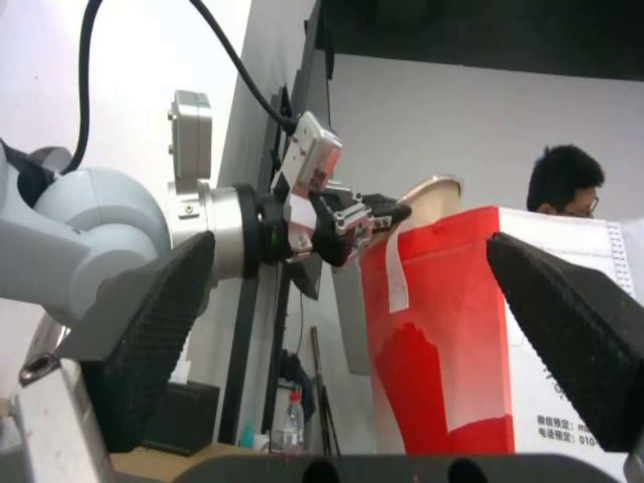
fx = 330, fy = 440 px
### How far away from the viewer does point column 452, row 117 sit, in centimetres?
It's roughly 278.5 centimetres from the lens.

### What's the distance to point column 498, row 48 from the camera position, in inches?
It's about 109.2 inches away.

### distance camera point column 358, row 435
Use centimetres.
About 257.6 centimetres.

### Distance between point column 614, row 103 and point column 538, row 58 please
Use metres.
It's about 0.666 metres.

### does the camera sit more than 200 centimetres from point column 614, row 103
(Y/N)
Y

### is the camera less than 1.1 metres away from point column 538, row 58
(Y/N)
N

